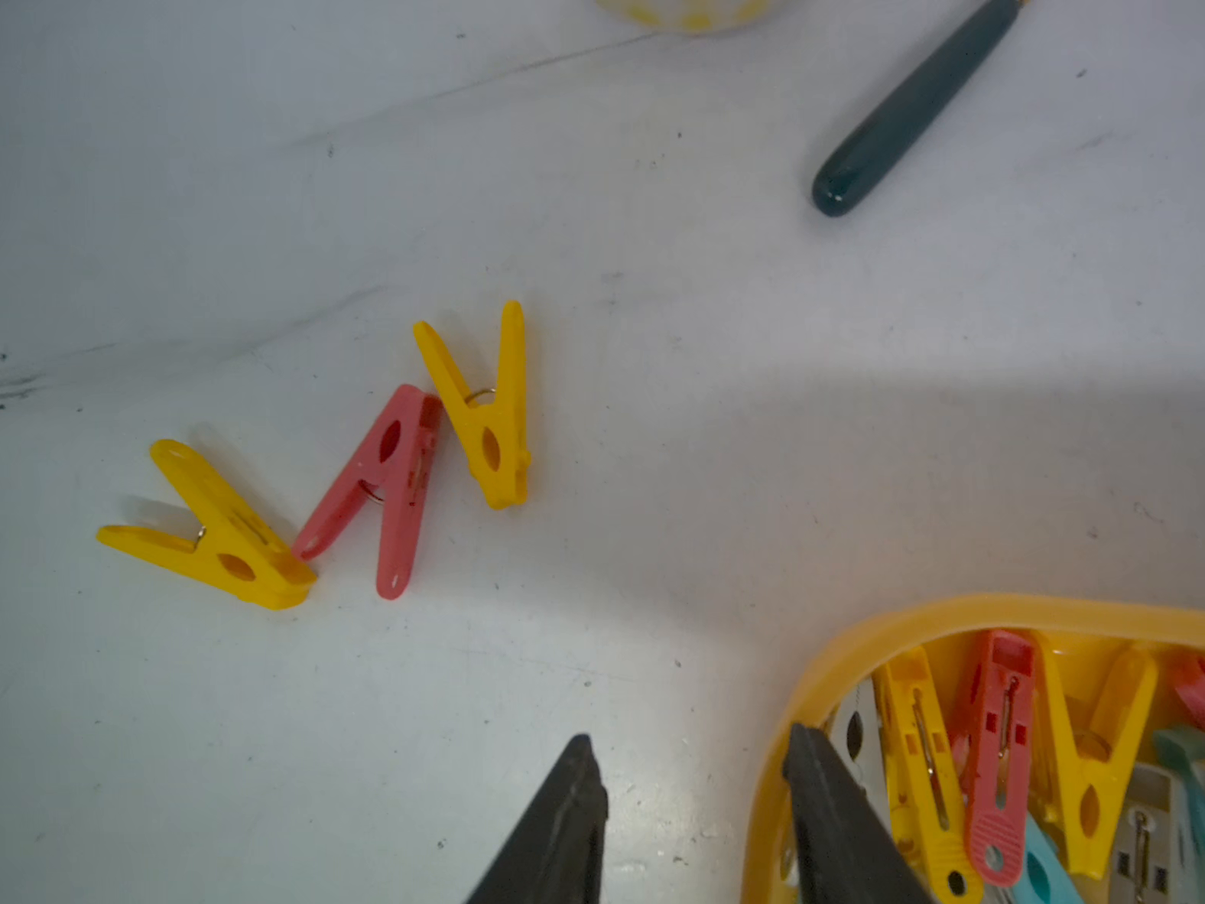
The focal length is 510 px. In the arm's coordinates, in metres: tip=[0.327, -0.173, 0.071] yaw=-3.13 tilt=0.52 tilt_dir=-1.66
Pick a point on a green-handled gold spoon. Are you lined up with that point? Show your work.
Green-handled gold spoon: at (900, 112)
Going straight down, the gripper lands at: (665, 651)
Offset right in the image: about 0.069 m
Offset up in the image: about 0.148 m
Image right, in the arm's axes = (cos(yaw), sin(yaw)) = (cos(-3.13), sin(-3.13)) = (-1.000, -0.012)
Image up, in the arm's axes = (-sin(yaw), cos(yaw)) = (0.012, -1.000)
Move = offset right * image right + offset up * image up = 0.069 * (-1.000, -0.012) + 0.148 * (0.012, -1.000) = (-0.067, -0.149) m
Goal = tip + move = (0.327, -0.173) + (-0.067, -0.149) = (0.260, -0.322) m
Length of the move = sqrt((-0.067)^2 + (-0.149)^2) = 0.163 m
Lined up (within 0.02 m)? 0.163 >= 0.02, so no
